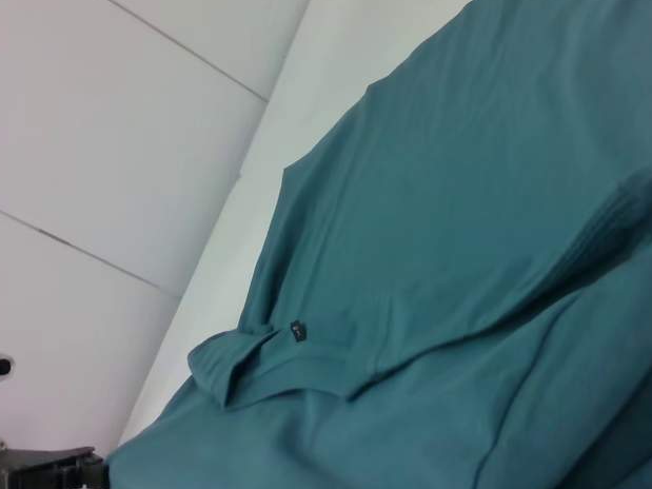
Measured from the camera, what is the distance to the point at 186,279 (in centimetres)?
104.8

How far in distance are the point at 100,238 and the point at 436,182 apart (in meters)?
0.710

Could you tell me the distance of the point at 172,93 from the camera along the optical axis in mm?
1079

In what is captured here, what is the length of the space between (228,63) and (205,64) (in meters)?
0.042

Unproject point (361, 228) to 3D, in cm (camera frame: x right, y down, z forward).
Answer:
(2.7, -1.3, 48.8)

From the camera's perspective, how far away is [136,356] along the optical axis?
987 mm

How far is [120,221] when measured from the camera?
39.84 inches

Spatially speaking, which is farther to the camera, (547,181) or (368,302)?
(368,302)

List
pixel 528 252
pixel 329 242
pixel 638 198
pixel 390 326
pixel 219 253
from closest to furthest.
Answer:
pixel 638 198 < pixel 528 252 < pixel 390 326 < pixel 329 242 < pixel 219 253

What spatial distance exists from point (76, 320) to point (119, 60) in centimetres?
41.9

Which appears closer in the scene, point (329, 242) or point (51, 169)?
point (329, 242)

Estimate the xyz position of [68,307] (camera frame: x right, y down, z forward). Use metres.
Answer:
(-0.379, 0.093, 0.954)

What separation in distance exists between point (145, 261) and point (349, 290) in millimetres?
639

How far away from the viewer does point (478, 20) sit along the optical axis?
48.5 centimetres

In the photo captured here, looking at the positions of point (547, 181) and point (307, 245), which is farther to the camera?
point (307, 245)

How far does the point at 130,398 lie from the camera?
96.5cm

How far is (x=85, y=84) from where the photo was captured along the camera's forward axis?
101.1cm

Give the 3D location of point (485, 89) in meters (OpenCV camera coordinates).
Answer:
(0.107, -0.104, 0.429)

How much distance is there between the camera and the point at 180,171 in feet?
3.504

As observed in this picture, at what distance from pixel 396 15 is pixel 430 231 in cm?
39.4

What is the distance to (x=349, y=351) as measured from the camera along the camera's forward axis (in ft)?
1.357

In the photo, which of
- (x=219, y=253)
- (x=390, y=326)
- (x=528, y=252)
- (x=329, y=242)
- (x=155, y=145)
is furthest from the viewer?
(x=155, y=145)

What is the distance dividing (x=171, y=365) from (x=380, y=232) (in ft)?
1.590
